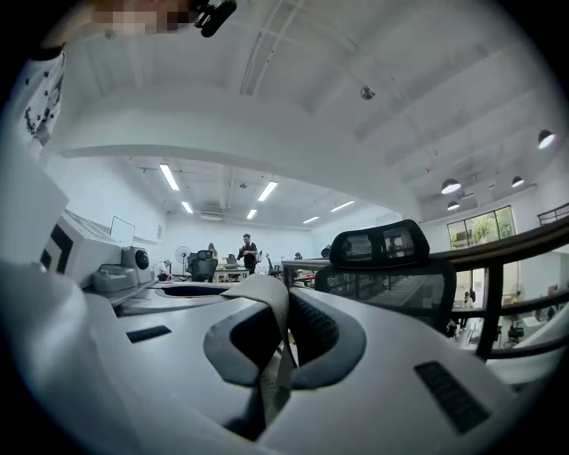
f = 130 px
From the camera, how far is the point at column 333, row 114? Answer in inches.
82.3 in

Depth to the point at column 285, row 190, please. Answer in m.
4.597 m

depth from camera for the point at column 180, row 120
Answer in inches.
44.4 in

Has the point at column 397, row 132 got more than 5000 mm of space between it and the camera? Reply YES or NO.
NO

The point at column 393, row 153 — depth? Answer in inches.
109.6 in

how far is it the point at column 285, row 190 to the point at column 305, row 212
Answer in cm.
140.7 cm

